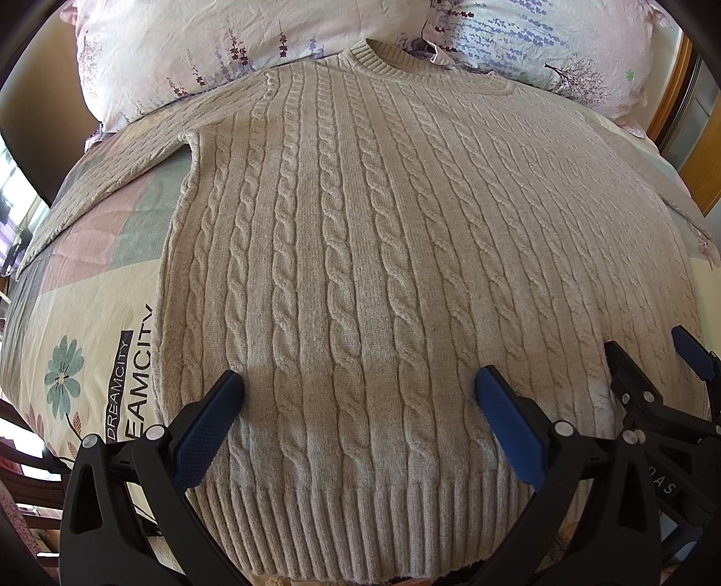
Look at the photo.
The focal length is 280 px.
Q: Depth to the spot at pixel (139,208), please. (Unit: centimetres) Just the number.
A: 15.5
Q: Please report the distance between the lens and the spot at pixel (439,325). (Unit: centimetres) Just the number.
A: 11.0
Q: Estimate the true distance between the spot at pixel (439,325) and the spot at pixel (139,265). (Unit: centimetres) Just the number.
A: 17.6
